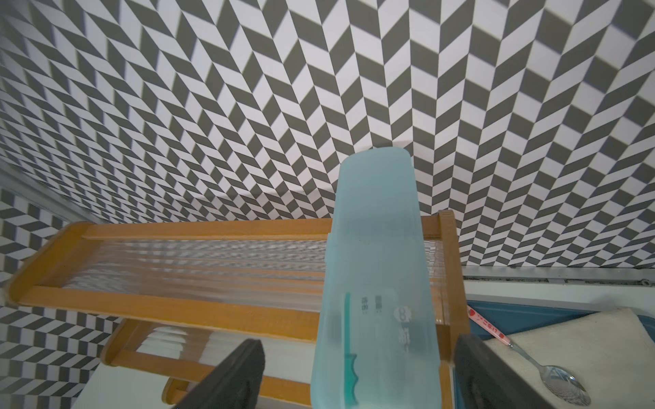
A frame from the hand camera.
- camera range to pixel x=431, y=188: 0.299 m
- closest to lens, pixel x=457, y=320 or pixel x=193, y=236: Pixel x=457, y=320
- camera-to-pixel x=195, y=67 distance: 0.223 m
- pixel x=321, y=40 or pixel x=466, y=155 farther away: Pixel x=466, y=155
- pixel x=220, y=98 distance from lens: 0.245 m
